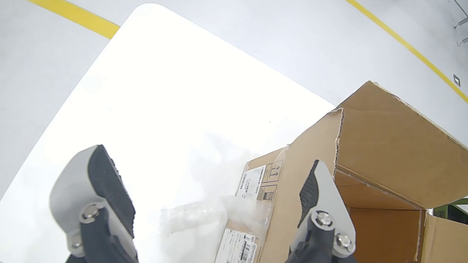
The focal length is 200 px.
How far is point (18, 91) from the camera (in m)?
0.871
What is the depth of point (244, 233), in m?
0.313
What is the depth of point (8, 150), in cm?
81.8
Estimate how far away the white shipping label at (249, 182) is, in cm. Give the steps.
True span: about 5.8 cm
Endpoints: (245, 197), (255, 168)
Span in pixels = sqrt((255 - 245)^2 + (197 - 168)^2) = 31 px
Depth = focal length * true span / span in pixels = 200 * 5.8 / 31 = 37.4 cm
